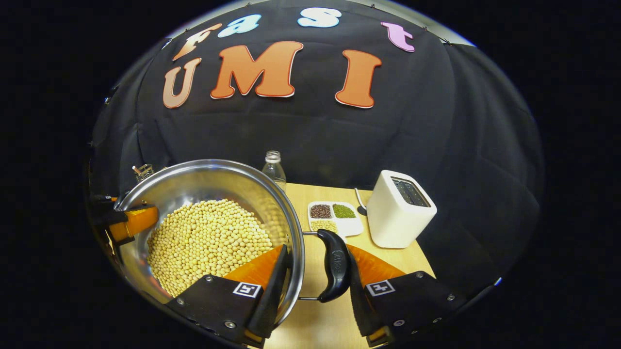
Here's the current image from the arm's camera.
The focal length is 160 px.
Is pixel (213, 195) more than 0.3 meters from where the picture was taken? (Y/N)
N

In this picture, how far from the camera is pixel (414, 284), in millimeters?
Roughly 53 millimeters

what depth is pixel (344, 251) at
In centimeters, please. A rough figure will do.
Roughly 11 centimeters

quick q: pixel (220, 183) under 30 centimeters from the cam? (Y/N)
Y

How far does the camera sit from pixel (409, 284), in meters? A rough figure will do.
Roughly 0.05 meters

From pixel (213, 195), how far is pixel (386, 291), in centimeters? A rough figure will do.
Roughly 23 centimeters

